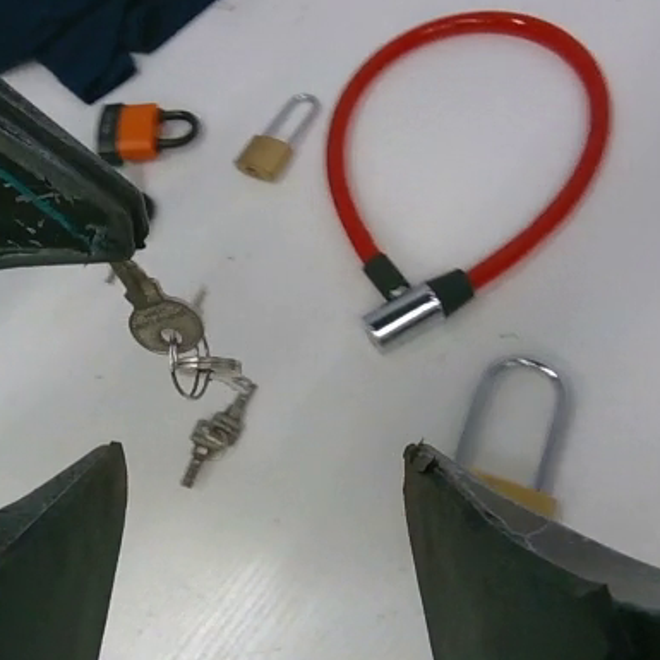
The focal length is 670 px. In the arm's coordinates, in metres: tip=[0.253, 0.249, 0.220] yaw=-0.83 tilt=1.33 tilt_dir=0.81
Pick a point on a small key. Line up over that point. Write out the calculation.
Small key: at (163, 319)
Going straight down, the gripper lands at: (380, 582)
Error right in the image ≈ -0.027 m
Error up in the image ≈ 0.038 m
Image right, in the arm's axes = (cos(yaw), sin(yaw)) = (cos(-0.83), sin(-0.83)) = (0.675, -0.738)
Image up, in the arm's axes = (-sin(yaw), cos(yaw)) = (0.738, 0.675)
Move = error right × image right + error up × image up = -0.027 × (0.675, -0.738) + 0.038 × (0.738, 0.675) = (0.010, 0.046) m
Target = tip + move = (0.253, 0.249) + (0.010, 0.046) = (0.263, 0.295) m
Distance to move = √(0.010² + 0.046²) = 0.047 m
Lined up before the move (within 0.02 m)? 0.047 ≥ 0.02, so no
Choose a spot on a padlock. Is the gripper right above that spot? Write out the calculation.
Padlock: at (266, 155)
Going straight down, the gripper lands at: (380, 582)
Error right in the image ≈ -0.053 m
Error up in the image ≈ 0.269 m
Image right, in the arm's axes = (cos(yaw), sin(yaw)) = (cos(-0.83), sin(-0.83)) = (0.675, -0.738)
Image up, in the arm's axes = (-sin(yaw), cos(yaw)) = (0.738, 0.675)
Move = error right × image right + error up × image up = -0.053 × (0.675, -0.738) + 0.269 × (0.738, 0.675) = (0.163, 0.221) m
Target = tip + move = (0.253, 0.249) + (0.163, 0.221) = (0.416, 0.470) m
Distance to move = √(0.163² + 0.221²) = 0.275 m
Lined up (within 0.02 m)? 0.275 ≥ 0.02, so no
